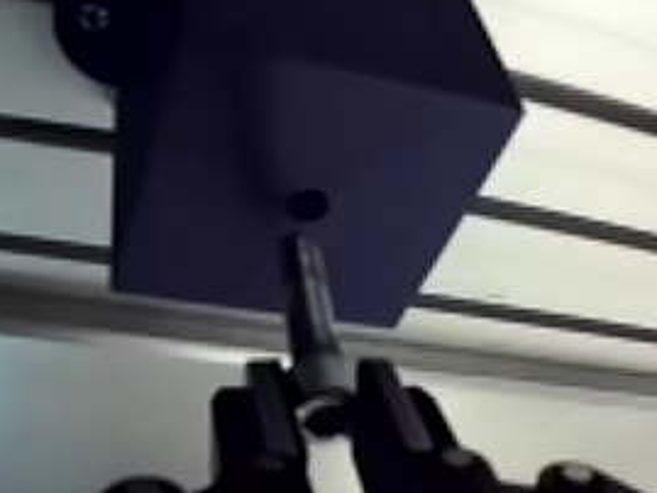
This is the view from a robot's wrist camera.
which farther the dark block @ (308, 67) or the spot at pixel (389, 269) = the spot at pixel (389, 269)
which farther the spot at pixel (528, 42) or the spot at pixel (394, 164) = the spot at pixel (528, 42)
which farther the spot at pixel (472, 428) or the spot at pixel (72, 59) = the spot at pixel (472, 428)
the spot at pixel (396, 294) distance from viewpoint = 9.0 in
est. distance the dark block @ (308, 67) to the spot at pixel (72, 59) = 3.4 in
